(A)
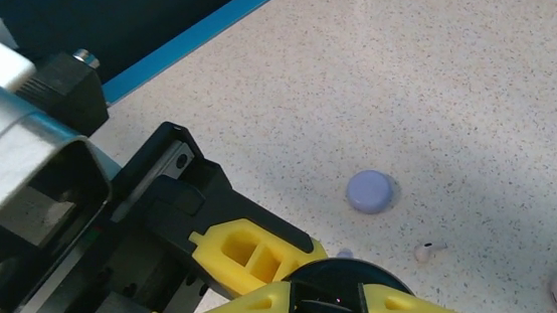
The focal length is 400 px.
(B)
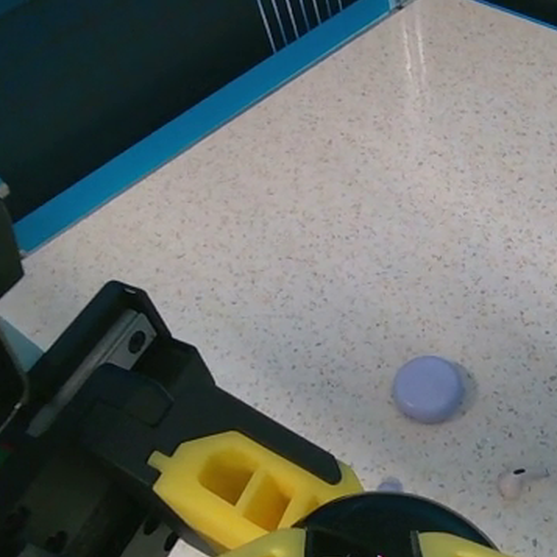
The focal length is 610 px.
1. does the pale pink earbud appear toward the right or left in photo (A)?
Right
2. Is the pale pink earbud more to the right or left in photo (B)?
Right
